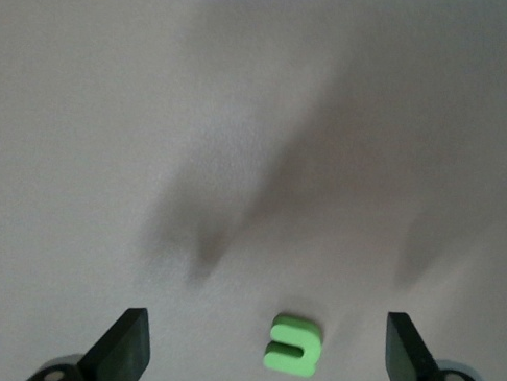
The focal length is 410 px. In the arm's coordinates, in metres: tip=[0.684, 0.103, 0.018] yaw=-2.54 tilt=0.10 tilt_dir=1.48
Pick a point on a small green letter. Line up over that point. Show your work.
Small green letter: pixel (293, 352)
Where the gripper would land: (274, 305)
Gap right in the image ≈ 0.009 m
Gap up in the image ≈ -0.020 m
Image right, in the arm's axes = (cos(yaw), sin(yaw)) = (cos(-2.54), sin(-2.54)) = (-0.824, -0.566)
Image up, in the arm's axes = (-sin(yaw), cos(yaw)) = (0.566, -0.824)
Move = gap right × image right + gap up × image up = 0.009 × (-0.824, -0.566) + (-0.020) × (0.566, -0.824) = (-0.019, 0.011) m
Goal = tip + move = (0.684, 0.103) + (-0.019, 0.011) = (0.665, 0.114) m
Distance to move = √((-0.019)² + 0.011²) = 0.022 m
Lined up before moving (within 0.02 m)? 0.022 ≥ 0.02, so no
